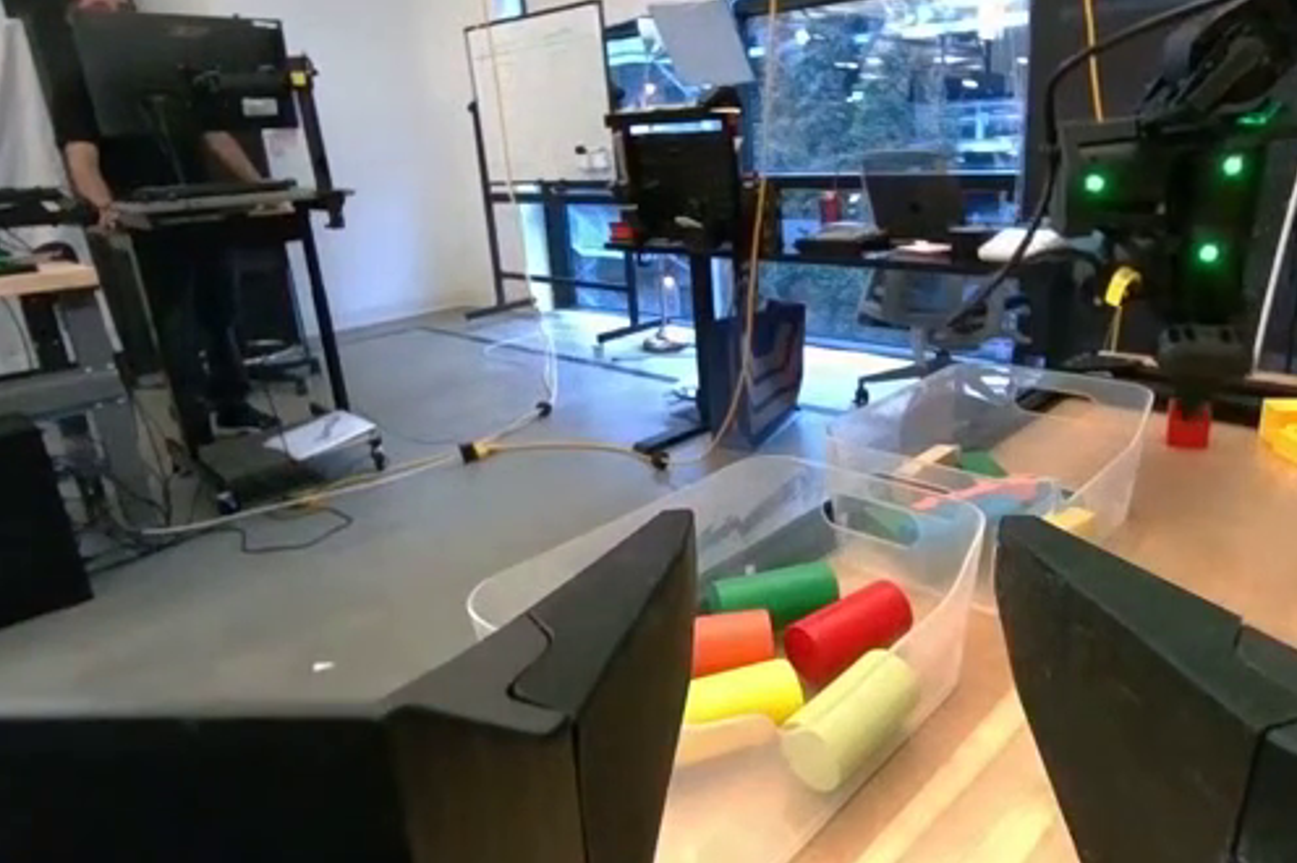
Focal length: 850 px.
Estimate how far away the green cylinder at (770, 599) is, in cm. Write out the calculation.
True size ≈ 6.1 cm
Endpoints: (713, 611), (837, 587)
Size in the image = √((837 - 713)² + (611 - 587)²) = 126 px
Distance from the camera = focal length × true size / size in the image = 850 × 6.1 / 126 = 41.2 cm
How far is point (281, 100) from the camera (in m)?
2.501
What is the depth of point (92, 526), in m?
2.511
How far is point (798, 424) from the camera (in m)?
3.256
